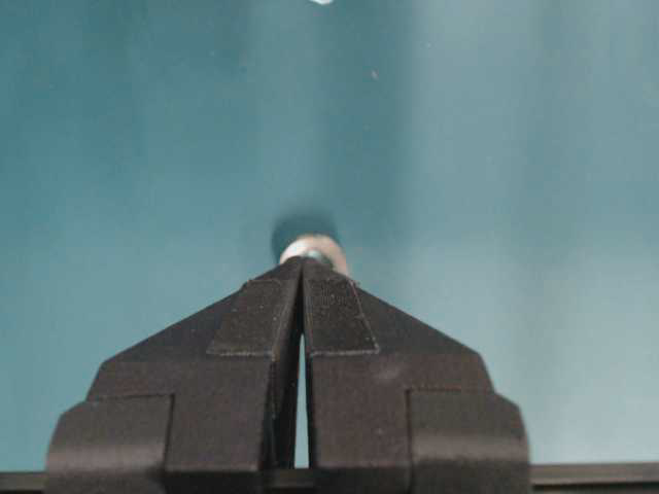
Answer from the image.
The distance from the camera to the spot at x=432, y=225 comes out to 230 mm.
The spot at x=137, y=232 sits 225 mm from the camera.
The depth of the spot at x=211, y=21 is 219 mm.
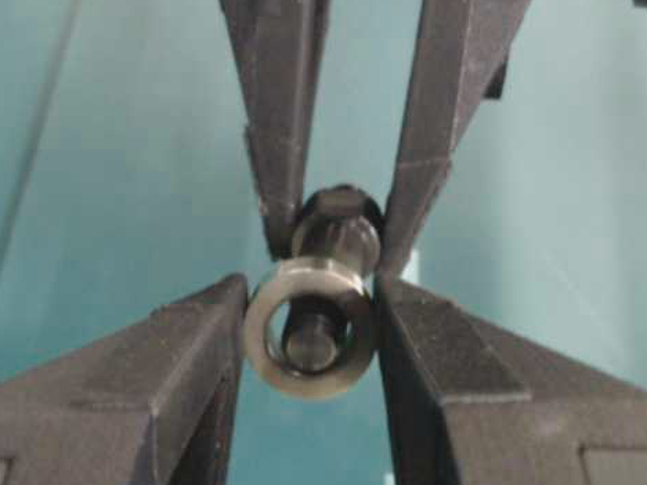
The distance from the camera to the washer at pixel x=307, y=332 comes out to 161 mm.
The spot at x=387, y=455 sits 278 mm from the camera.
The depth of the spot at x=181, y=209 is 327 mm.
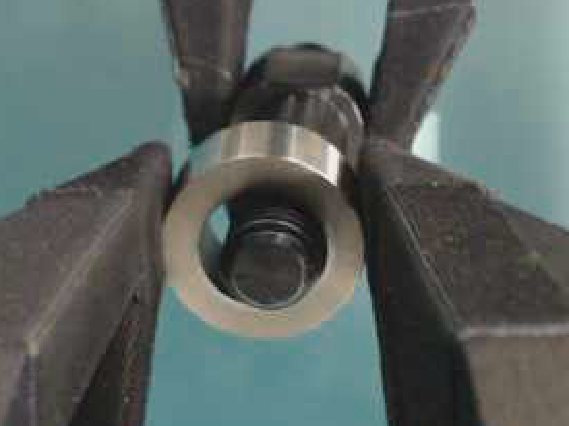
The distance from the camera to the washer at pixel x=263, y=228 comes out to 161 mm.
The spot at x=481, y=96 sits 319 mm from the camera.
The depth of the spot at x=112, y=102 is 314 mm.
